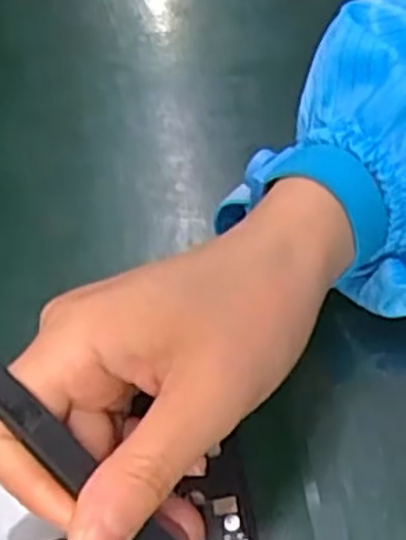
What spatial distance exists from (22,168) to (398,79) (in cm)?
19.4

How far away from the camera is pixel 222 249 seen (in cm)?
25.3

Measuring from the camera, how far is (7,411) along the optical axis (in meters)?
0.220

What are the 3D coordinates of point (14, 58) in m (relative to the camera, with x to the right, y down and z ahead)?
(-0.102, -0.115, 0.434)

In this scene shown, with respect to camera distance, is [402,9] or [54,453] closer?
[54,453]

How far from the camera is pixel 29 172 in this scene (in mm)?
386

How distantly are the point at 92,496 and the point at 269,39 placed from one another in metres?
0.290

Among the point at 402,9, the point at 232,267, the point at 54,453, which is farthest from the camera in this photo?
the point at 402,9

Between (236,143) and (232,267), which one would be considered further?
(236,143)

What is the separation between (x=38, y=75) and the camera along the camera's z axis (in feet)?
1.388

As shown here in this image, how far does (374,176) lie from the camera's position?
276mm

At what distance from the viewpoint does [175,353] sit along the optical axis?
0.746 feet

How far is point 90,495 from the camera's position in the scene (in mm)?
216

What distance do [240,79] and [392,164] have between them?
0.498ft

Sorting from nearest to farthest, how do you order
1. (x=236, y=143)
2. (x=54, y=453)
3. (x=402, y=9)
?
(x=54, y=453), (x=402, y=9), (x=236, y=143)

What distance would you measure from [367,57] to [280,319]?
103mm

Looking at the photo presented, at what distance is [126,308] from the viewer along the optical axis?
0.754ft

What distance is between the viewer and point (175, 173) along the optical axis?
37.6cm

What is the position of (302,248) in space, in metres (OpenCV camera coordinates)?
(0.033, -0.007, 0.257)

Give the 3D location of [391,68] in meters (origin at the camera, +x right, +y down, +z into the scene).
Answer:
(0.066, -0.070, 0.272)

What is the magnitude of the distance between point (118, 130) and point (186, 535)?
21.5 centimetres

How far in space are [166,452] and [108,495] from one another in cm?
1.9

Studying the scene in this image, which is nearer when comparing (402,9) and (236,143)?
(402,9)
